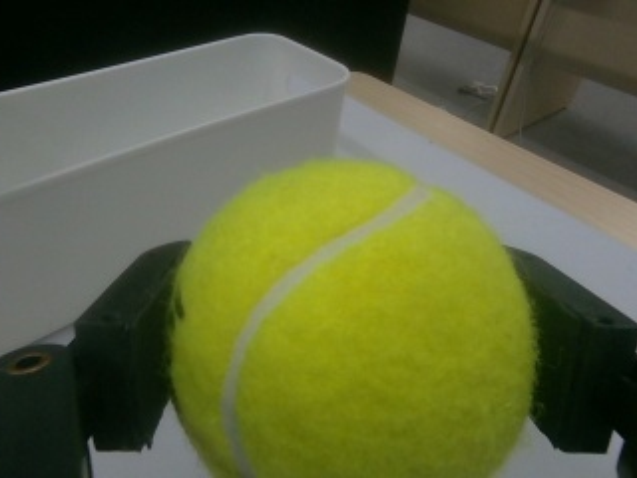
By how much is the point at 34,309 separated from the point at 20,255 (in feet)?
0.116

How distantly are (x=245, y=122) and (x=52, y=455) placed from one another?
20.3cm

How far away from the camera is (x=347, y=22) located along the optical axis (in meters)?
1.319

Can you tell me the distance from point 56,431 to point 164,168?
17.9 centimetres

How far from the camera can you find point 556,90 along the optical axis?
6.045 ft

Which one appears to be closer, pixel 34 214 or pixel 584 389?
pixel 584 389

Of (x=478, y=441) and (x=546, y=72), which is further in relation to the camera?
(x=546, y=72)

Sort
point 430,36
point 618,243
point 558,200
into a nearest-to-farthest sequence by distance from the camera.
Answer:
1. point 618,243
2. point 558,200
3. point 430,36

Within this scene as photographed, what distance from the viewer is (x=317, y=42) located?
1.335 meters

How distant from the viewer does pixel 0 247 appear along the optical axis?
0.175 metres

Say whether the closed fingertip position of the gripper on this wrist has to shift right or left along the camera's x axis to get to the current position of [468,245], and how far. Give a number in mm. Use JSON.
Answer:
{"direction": "right", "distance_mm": 18}

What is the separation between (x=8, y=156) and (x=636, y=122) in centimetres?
238.3

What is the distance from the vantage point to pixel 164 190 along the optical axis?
0.215 meters

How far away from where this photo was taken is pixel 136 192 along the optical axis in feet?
0.672

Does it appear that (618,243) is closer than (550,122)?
Yes

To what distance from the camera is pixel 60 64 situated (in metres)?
0.958

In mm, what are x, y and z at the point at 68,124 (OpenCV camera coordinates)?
(-149, -68, 248)

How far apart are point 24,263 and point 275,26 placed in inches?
48.42

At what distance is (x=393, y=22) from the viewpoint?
1326 millimetres

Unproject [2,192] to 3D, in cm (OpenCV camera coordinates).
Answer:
(-12.5, -1.9, 16.4)

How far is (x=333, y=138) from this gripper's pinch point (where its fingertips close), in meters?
0.187

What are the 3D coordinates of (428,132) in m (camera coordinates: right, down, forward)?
(0.115, -0.112, 0.460)

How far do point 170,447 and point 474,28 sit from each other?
5.911ft

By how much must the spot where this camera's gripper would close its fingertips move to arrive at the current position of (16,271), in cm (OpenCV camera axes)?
(-13.8, 0.6, 7.3)

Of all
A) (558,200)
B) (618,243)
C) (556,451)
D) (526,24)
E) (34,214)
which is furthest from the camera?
(526,24)

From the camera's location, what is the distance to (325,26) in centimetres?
131.2

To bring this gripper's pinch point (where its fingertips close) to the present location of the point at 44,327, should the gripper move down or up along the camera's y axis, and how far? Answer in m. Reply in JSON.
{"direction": "down", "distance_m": 0.037}
